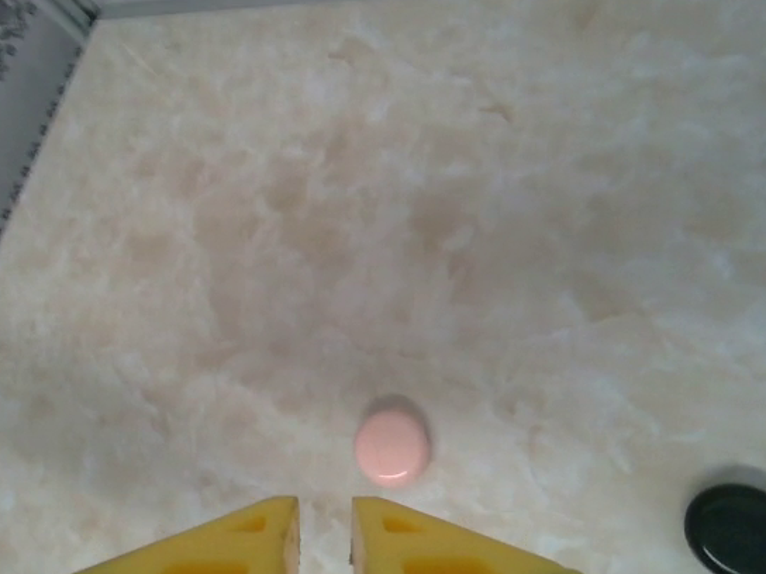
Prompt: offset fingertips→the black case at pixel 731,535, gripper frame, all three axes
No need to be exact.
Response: right by 20 centimeters, down by 15 centimeters, forward by 13 centimeters

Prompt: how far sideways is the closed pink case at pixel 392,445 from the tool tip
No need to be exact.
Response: right by 4 centimeters

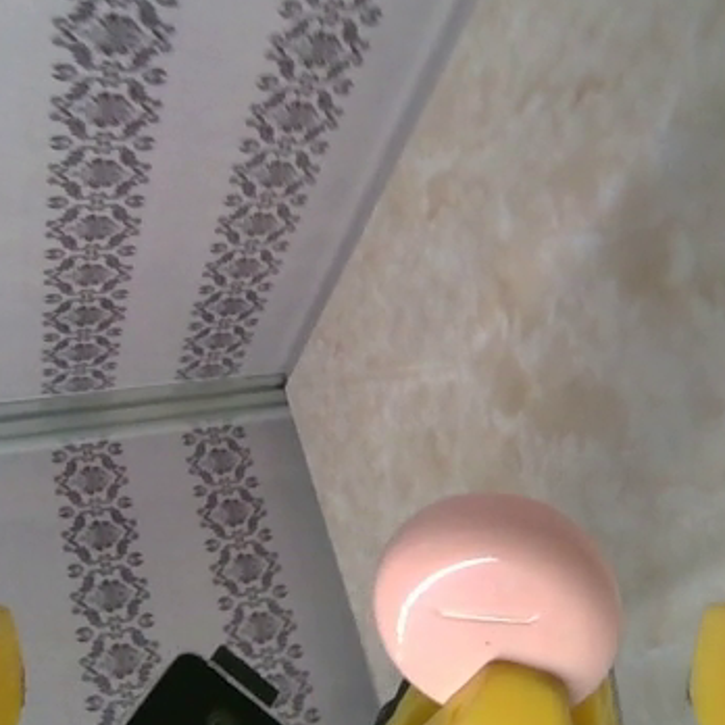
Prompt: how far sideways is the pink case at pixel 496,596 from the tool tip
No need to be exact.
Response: right by 3 centimeters

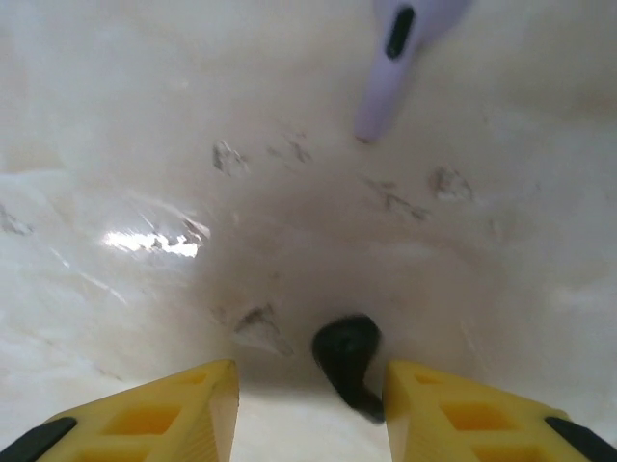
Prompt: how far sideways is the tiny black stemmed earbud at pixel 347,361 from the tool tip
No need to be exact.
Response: right by 1 centimeter

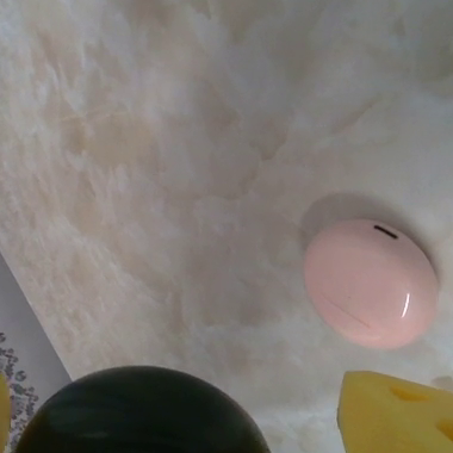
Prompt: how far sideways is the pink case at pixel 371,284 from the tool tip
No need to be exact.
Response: right by 7 centimeters

